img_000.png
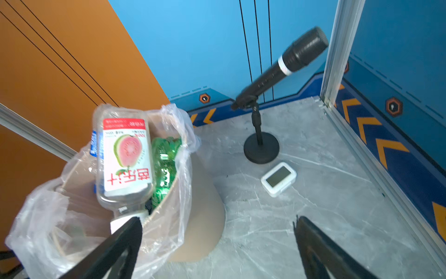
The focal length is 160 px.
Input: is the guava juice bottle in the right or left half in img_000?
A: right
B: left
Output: B
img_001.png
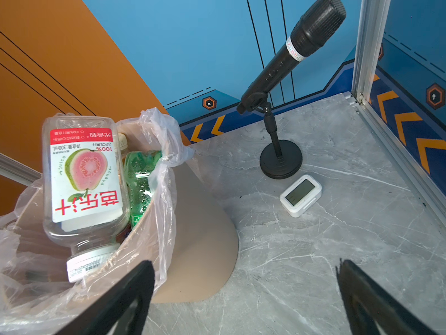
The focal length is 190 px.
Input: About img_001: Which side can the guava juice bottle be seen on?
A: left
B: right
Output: A
